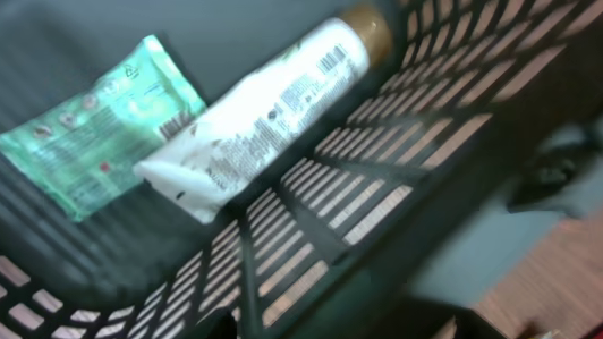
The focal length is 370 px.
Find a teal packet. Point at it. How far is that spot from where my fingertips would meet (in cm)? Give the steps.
Where the fingertips would meet: pixel (332, 328), depth ≈ 9.5 cm
Teal packet: pixel (76, 150), depth ≈ 26.0 cm
Ahead = object depth - fingertip depth = 26.0 - 9.5 = 16.5 cm
Right of the fingertips ≈ -18.4 cm
Down from the fingertips ≈ -6.8 cm
Total distance = sqrt(ahead^2 + right^2 + down^2) = sqrt(16.5^2 + (-18.4)^2 + (-6.8)^2) = 25.6 cm
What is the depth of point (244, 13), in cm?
30.2
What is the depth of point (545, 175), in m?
0.082
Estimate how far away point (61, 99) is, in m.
0.277
